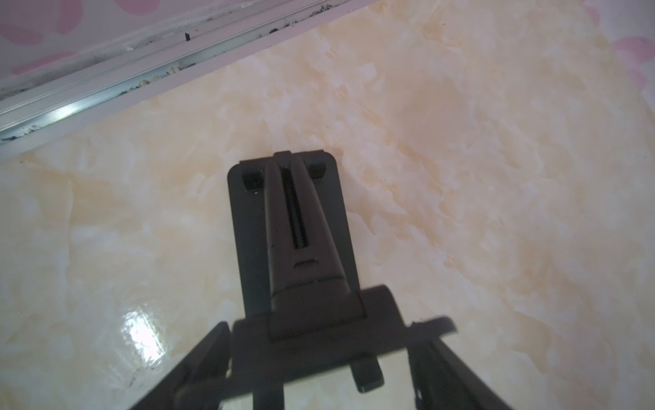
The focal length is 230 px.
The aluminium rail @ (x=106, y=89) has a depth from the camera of 16 cm.
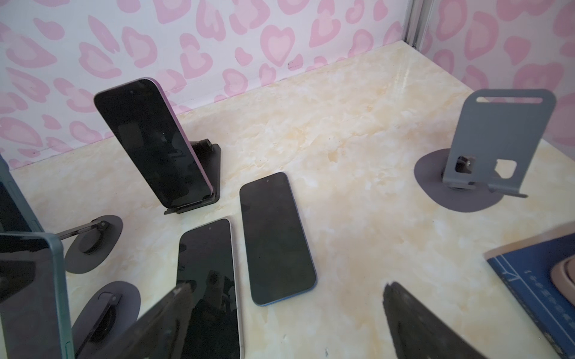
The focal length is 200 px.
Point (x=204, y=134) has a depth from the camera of 40 cm.
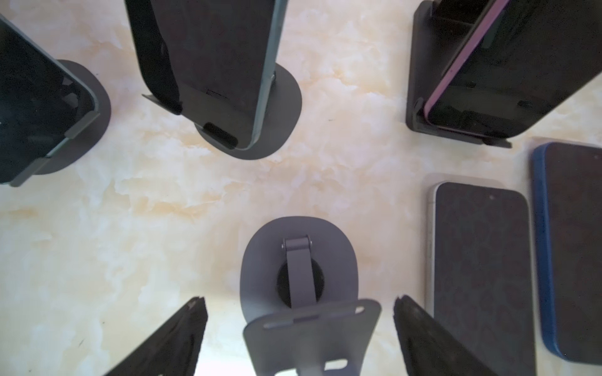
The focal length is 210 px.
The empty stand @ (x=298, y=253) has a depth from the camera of 14 cm.
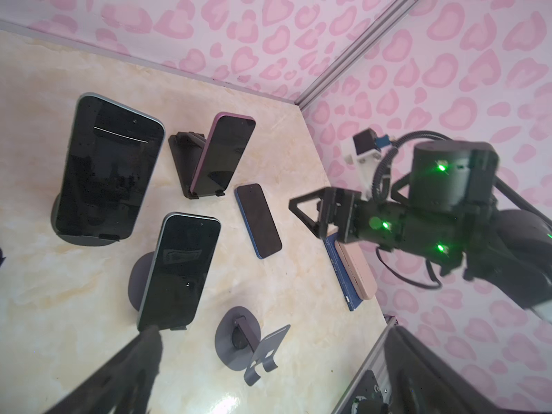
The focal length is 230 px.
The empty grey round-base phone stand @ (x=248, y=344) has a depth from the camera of 35 cm.
